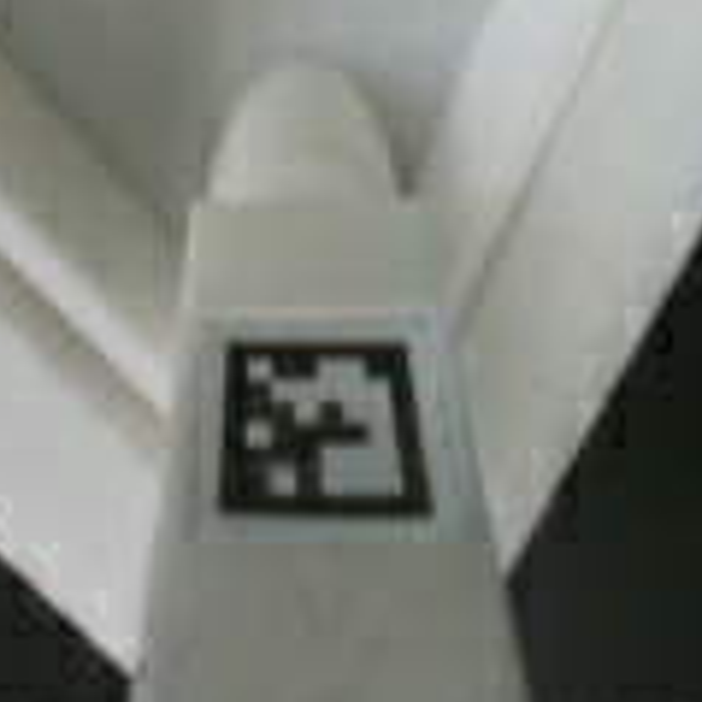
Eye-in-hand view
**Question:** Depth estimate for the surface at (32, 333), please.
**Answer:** approx. 5 in

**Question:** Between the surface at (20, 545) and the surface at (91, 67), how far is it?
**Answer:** approx. 2 in

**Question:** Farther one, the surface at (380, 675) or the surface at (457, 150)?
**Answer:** the surface at (457, 150)

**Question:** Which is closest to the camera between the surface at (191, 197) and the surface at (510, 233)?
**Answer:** the surface at (510, 233)

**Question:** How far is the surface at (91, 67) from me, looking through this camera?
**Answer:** approx. 6 in

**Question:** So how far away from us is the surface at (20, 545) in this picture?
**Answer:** approx. 5 in

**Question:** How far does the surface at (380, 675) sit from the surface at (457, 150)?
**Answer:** approx. 3 in

